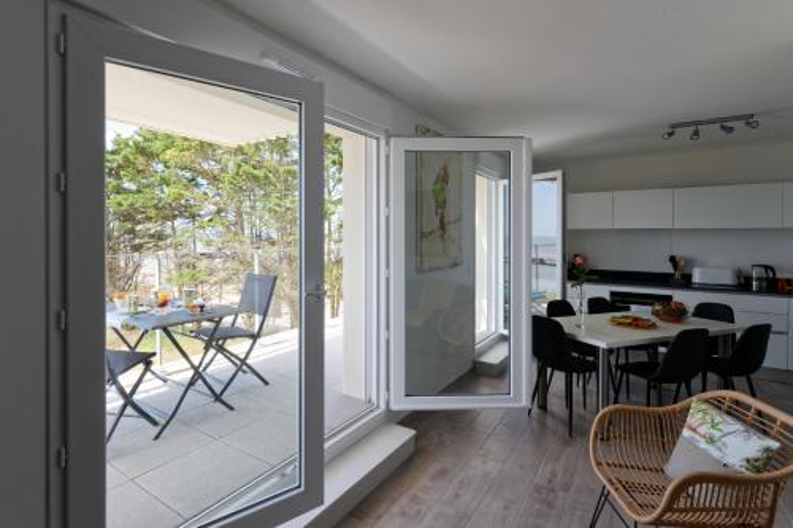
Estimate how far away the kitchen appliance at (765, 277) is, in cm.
482.6
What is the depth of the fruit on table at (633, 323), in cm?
358.1
